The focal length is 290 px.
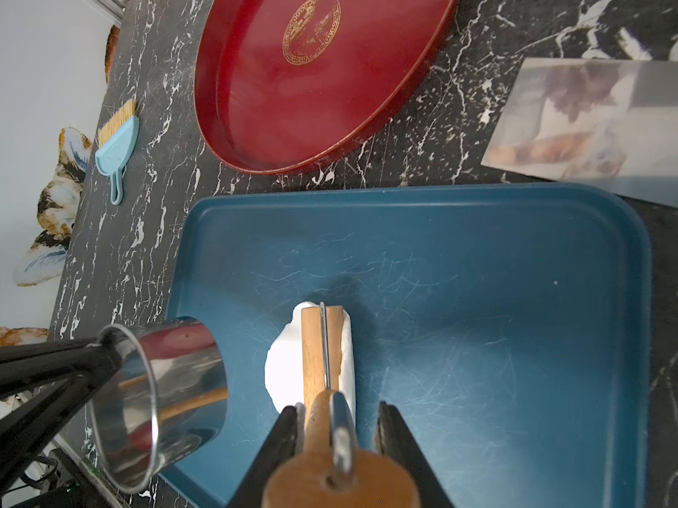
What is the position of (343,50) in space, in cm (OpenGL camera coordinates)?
(0.4, 17.9, -27.1)

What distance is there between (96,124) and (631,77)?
2.760 feet

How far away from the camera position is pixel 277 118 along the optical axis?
0.300 m

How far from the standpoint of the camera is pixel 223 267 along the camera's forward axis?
0.299 m

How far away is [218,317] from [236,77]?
266mm

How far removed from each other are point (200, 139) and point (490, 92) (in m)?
0.332

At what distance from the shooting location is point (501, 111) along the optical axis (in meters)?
0.194

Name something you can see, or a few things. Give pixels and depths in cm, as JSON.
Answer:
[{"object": "cylindrical wooden roller", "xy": [312, 343], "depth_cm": 20.0}, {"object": "scuffed blue rectangular tray", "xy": [496, 308], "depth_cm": 17.2}]

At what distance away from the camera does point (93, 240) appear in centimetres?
47.7

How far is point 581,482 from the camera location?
0.142 metres

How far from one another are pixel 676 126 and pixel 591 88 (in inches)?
1.78

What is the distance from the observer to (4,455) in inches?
5.22

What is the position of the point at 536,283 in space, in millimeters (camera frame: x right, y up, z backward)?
(115, -16, -164)

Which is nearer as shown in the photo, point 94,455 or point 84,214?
point 94,455

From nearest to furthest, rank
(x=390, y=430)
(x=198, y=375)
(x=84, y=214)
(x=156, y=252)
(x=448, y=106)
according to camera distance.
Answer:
(x=390, y=430) → (x=198, y=375) → (x=448, y=106) → (x=156, y=252) → (x=84, y=214)

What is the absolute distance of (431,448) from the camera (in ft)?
0.578

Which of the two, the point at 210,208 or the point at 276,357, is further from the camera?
the point at 210,208

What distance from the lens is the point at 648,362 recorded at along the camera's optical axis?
13.4cm
